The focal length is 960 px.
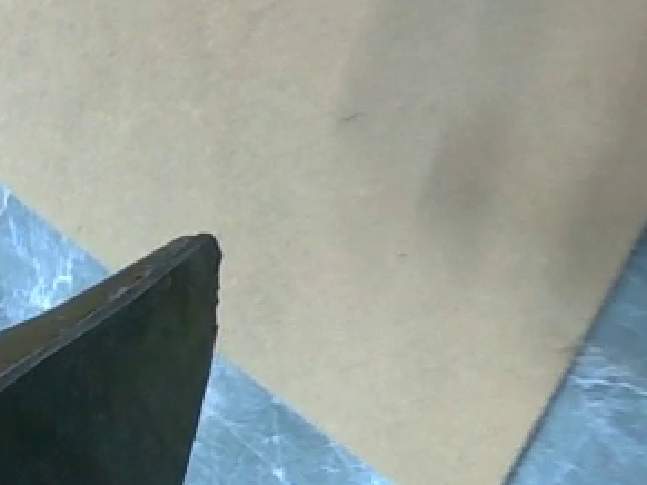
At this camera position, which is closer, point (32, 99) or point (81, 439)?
point (81, 439)

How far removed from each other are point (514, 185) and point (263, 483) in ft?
0.375

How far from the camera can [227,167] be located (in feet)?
0.701

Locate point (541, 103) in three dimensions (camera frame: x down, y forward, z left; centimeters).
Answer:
(-2.4, 15.9, -3.7)

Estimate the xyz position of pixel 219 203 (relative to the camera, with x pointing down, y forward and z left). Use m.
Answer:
(-0.009, 0.219, 0.022)

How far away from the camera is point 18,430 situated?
9.3cm

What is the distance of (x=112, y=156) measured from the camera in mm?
233

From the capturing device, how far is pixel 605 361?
169 millimetres

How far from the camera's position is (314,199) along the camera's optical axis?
7.92 inches

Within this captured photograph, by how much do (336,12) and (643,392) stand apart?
9.0 centimetres

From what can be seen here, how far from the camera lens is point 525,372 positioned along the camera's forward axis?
0.180 meters

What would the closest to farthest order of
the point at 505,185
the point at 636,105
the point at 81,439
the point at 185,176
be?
the point at 81,439
the point at 636,105
the point at 505,185
the point at 185,176

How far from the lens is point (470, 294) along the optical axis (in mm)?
183

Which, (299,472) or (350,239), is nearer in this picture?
(350,239)

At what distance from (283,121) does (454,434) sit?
0.237ft

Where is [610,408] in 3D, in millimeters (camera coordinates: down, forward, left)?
(30, 172, -52)

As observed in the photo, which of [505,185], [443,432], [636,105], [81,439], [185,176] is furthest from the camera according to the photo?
[185,176]

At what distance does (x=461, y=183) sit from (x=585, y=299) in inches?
1.22

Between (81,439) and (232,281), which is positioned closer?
(81,439)

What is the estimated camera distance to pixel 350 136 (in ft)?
0.623

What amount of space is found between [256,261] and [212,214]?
15 mm

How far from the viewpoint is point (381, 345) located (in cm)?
20.2
